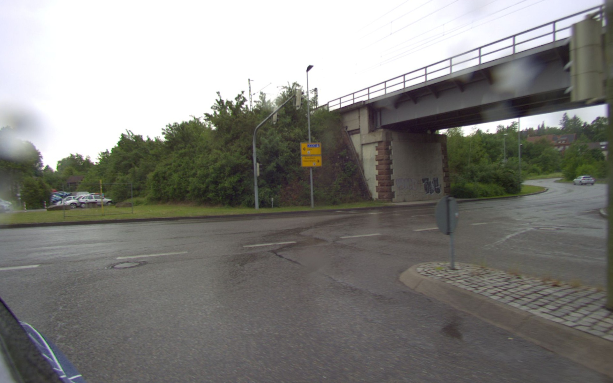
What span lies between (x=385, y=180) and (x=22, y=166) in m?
72.3

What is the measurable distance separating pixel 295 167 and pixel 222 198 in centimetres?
691

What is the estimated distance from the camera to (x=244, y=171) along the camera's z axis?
24.6 metres

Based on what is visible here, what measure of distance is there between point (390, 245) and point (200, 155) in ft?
76.1

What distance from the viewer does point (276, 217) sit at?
2047 centimetres

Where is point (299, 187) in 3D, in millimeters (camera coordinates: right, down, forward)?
(-204, -217, 26079)

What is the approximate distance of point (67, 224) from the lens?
16.2 meters

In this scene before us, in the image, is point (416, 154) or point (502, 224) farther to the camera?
point (416, 154)

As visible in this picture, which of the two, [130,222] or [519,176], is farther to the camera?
[519,176]

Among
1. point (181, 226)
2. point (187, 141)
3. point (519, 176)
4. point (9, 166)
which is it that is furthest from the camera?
point (9, 166)

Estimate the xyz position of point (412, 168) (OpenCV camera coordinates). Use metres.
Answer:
(10.05, -1.96, 28.91)

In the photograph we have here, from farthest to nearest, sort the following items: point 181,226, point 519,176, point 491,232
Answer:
point 519,176 → point 181,226 → point 491,232

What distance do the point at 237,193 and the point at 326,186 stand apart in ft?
24.6

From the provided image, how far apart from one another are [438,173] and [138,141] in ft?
129

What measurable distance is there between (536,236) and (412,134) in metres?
21.8

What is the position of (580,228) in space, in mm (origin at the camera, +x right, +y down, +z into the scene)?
(9092, 1191, 10389)

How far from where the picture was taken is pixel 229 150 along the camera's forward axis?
28.3 m

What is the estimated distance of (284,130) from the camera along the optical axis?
1059 inches

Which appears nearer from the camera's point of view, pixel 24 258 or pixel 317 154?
pixel 24 258

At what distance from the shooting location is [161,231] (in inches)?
525

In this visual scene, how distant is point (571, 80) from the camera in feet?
11.0

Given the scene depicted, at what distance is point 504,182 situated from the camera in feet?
114

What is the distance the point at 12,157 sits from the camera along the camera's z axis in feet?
202
